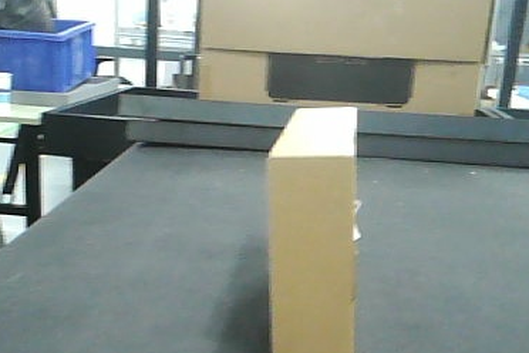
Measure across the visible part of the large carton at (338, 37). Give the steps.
Actual size ~ 46.4 cm
Endpoints: (200, 30), (486, 46)
Size in pixels = sqrt((486 - 200)**2 + (46 - 30)**2) = 286 px
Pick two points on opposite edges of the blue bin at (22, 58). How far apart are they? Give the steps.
Actual size ~ 14.3 cm
Endpoints: (22, 32), (22, 88)
Size in pixels = 88 - 32 = 56 px
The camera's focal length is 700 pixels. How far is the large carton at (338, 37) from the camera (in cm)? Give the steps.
Depth = focal length * actual size / size in pixels = 700 * 46.4 / 286 = 113.6 cm
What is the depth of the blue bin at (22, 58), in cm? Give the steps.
Depth = focal length * actual size / size in pixels = 700 * 14.3 / 56 = 178.8 cm
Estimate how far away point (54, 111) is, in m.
1.65
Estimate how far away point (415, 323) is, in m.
0.57
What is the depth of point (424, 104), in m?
1.19
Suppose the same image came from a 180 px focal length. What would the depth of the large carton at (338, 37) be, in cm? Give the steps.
Depth = focal length * actual size / size in pixels = 180 * 46.4 / 286 = 29.2 cm
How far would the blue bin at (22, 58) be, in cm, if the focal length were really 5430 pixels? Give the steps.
Depth = focal length * actual size / size in pixels = 5430 * 14.3 / 56 = 1386.6 cm
